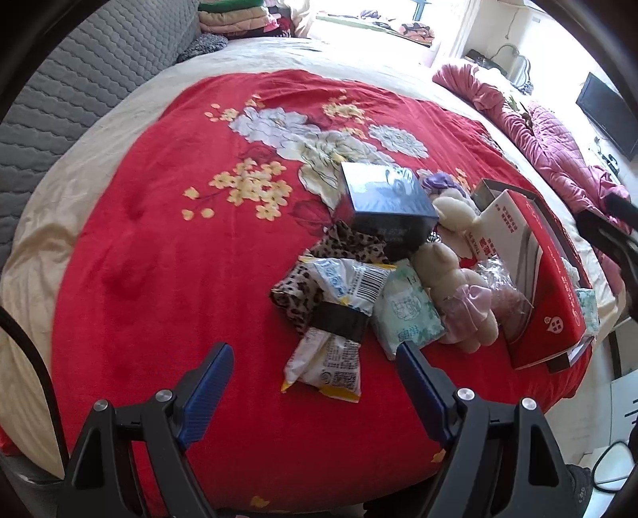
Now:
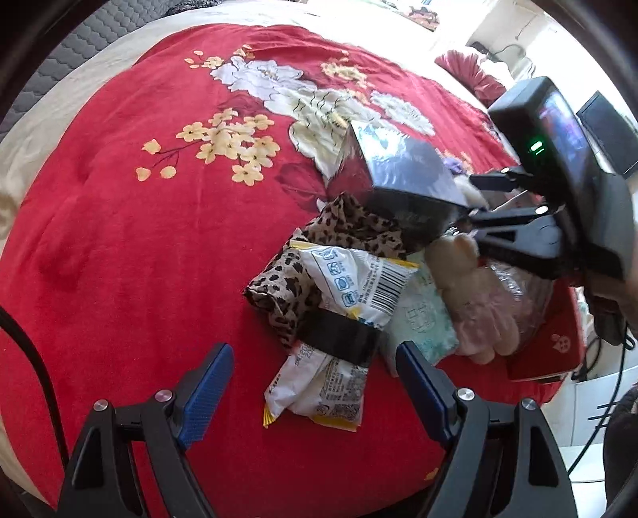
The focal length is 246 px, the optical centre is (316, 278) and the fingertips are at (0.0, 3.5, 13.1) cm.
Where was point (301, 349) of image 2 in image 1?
[309, 331]
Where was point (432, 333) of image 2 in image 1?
[417, 321]
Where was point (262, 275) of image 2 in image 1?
[281, 282]
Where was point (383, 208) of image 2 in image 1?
[370, 227]
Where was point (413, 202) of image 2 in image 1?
[392, 220]
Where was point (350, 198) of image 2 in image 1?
[341, 223]
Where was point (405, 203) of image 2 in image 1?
[386, 221]
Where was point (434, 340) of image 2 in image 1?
[419, 327]
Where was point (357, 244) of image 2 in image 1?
[350, 256]
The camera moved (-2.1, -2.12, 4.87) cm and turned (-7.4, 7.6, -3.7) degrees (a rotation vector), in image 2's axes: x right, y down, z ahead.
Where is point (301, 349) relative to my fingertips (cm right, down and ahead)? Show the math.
Same point in image 1: (309, 331)
Lens distortion: small
With the camera's turn undone = (309, 331) rotated by (7.4, -7.6, 3.7) degrees = (274, 297)
Disparity in y = 297 − 349 = -52 px
Pixels from centre = 297 − 278 = 19 px
Depth = (focal length × move down − pixels from centre × move ahead) / disparity = (246 × (-2.12) − 19 × 4.87) / (-52) = (-521.52 − 92.53) / (-52) = -614.05 / (-52) = 11.8 cm
Right of the camera = (x − centre x) × depth / focal length = (301 − 316) × 11.8 / 246 = -0.7 cm
Down from the camera = (y − centre y) × depth / focal length = (349 − 278) × 11.8 / 246 = 3.4 cm
Offset = (right, down, depth) − fingertips = (-0.7, 3.4, 11.8) − (0.0, 3.5, 13.1) = (-0.7, -0.1, -1.3) cm
Between the fingers? yes
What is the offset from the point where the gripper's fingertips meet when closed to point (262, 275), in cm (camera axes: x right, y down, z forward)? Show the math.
Same point in image 1: (281, 282)
Lens distortion: small
With the camera's turn undone = (281, 282) rotated by (7.4, -7.6, 3.7) degrees = (247, 246)
Disparity in y = 246 − 275 = -29 px
Pixels from centre = 246 − 278 = -32 px
Depth = (focal length × move down − pixels from centre × move ahead) / disparity = (246 × (-2.12) − (-32) × 4.87) / (-29) = (-521.52 − (-155.84)) / (-29) = -365.68 / (-29) = 12.6 cm
Right of the camera = (x − centre x) × depth / focal length = (262 − 316) × 12.6 / 246 = -2.8 cm
Down from the camera = (y − centre y) × depth / focal length = (275 − 278) × 12.6 / 246 = -0.2 cm
Offset = (right, down, depth) − fingertips = (-2.8, -0.2, 12.6) − (0.0, 3.5, 13.1) = (-2.8, -3.7, -0.5) cm
Between the fingers? no
